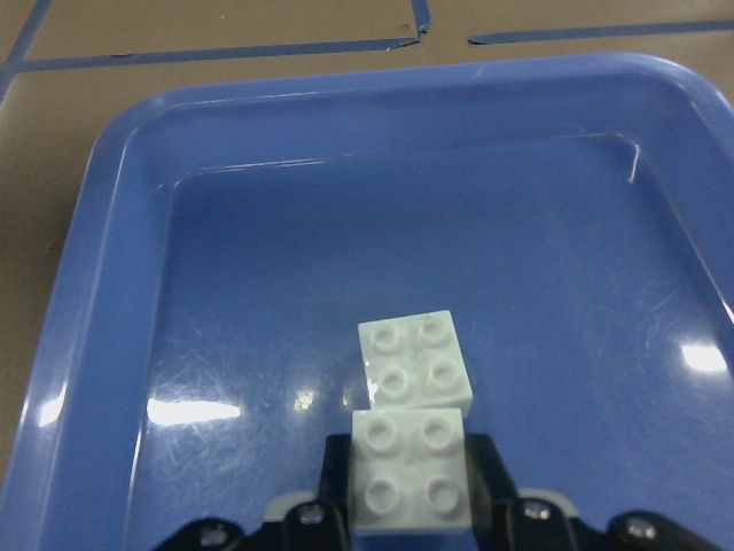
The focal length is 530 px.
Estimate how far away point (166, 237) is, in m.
0.229
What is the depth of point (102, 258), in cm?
19.2
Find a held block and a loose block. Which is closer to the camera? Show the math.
Held block: pixel (407, 472), depth ≈ 14.5 cm
Loose block: pixel (415, 361), depth ≈ 17.2 cm
Comparison: 14.5 < 17.2
Answer: held block
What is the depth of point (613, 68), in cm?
23.8
